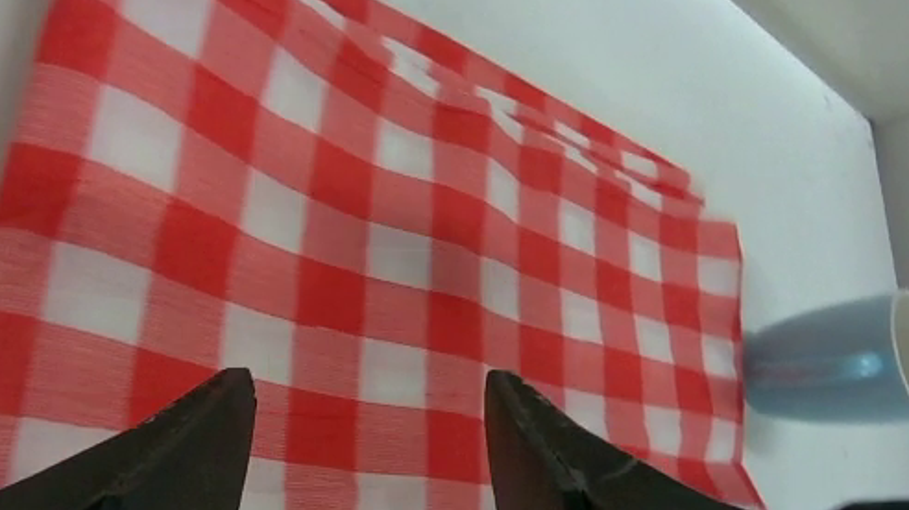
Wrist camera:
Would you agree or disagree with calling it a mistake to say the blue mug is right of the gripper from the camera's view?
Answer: disagree
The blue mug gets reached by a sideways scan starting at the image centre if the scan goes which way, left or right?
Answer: right
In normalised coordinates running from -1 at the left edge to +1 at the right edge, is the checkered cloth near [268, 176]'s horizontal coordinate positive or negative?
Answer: negative
